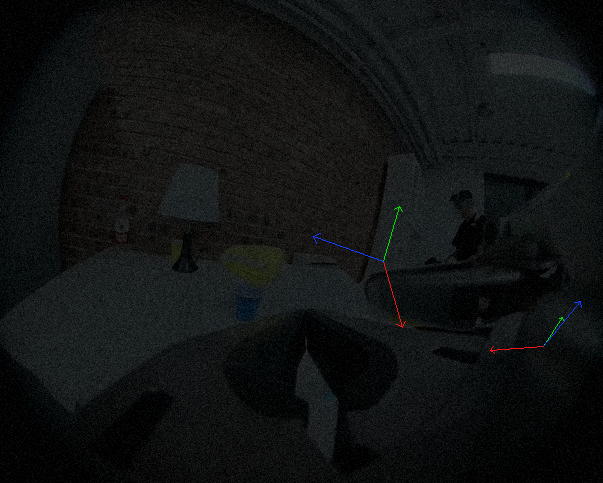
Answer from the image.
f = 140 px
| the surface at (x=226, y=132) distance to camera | 519 mm |
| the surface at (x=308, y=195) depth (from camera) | 843 mm |
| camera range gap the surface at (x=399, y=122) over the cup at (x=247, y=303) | 1010 mm |
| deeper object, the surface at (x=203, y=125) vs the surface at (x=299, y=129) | the surface at (x=299, y=129) |
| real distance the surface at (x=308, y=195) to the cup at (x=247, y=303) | 706 mm |
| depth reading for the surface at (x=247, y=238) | 689 mm |
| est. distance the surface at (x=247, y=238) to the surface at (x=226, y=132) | 518 mm |
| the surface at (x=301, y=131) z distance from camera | 721 mm |
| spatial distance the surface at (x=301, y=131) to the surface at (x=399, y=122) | 1615 mm |
